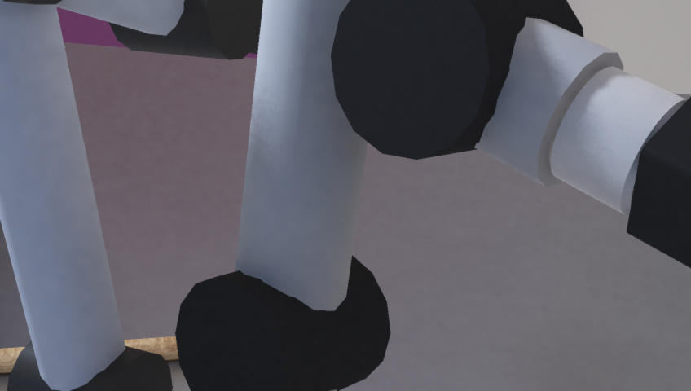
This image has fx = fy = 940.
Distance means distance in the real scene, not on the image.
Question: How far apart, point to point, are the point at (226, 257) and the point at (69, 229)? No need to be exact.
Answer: Approx. 858 millimeters

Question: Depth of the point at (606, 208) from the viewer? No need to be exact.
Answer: Approx. 1911 millimeters

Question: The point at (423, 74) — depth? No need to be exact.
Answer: Approx. 422 millimeters

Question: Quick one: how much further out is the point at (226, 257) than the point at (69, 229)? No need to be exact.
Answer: Approx. 854 millimeters

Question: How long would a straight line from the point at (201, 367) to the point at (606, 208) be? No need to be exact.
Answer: Approx. 1499 millimeters

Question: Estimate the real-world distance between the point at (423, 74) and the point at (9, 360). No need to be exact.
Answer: Approx. 677 millimeters

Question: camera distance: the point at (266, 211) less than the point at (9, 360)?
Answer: Yes

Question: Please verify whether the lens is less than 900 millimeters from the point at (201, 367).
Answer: Yes

